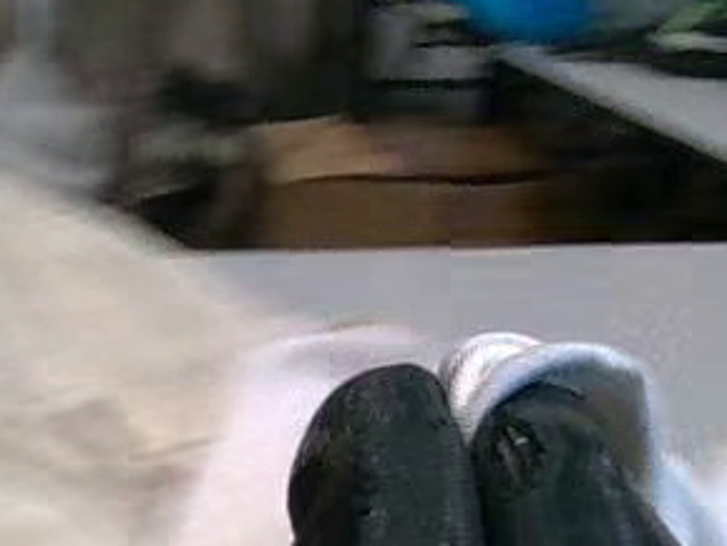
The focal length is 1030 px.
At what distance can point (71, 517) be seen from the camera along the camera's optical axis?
222 millimetres

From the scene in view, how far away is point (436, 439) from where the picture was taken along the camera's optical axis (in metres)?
0.078

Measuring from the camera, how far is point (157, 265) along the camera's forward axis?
338 mm

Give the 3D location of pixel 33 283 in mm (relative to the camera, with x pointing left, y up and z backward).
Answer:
(97, -3, -303)

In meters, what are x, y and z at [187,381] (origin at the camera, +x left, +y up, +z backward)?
(0.049, -0.031, -0.287)

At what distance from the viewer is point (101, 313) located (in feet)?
0.986

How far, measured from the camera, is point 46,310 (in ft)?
0.955

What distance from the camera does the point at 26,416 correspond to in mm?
227

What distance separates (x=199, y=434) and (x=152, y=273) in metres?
0.083

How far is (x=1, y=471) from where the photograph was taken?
21.7cm

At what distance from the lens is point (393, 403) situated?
8.3 centimetres

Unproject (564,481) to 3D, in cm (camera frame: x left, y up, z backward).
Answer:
(-1.4, -1.5, -7.2)

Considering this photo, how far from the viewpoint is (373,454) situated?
75 mm

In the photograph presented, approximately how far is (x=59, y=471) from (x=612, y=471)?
175mm
